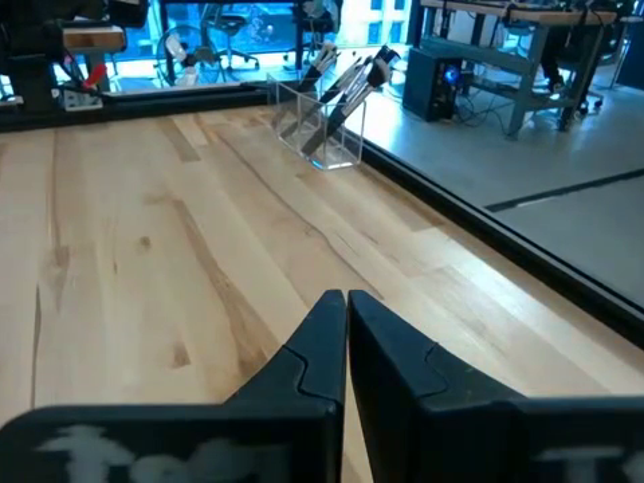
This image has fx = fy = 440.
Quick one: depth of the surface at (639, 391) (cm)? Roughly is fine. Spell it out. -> twenty-six centimetres
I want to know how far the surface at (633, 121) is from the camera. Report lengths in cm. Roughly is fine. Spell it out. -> three hundred sixty-three centimetres
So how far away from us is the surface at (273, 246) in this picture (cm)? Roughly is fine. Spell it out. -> thirty-eight centimetres
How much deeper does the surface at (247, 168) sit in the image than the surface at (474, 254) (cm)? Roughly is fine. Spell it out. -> fourteen centimetres
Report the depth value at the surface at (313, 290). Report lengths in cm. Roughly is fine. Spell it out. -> thirty-three centimetres
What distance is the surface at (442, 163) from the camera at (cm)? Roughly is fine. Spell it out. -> two hundred seventy-one centimetres
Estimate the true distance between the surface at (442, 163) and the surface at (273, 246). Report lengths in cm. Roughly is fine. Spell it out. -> two hundred fifty-one centimetres
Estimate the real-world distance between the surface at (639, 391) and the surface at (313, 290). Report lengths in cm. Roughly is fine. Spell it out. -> twenty-one centimetres
